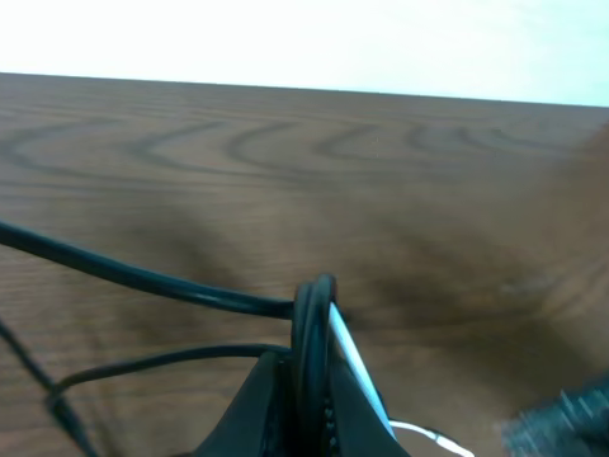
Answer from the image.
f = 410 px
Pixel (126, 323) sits 11.9 inches from the camera.
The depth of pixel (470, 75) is 23.6 inches.
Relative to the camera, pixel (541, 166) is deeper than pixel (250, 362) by 11.1 inches.
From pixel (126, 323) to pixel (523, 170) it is 21.2 inches.
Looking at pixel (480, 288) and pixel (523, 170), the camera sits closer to pixel (480, 288).
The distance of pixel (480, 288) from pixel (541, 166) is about 10.9 inches.
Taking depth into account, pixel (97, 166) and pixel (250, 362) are 8.7 inches apart.
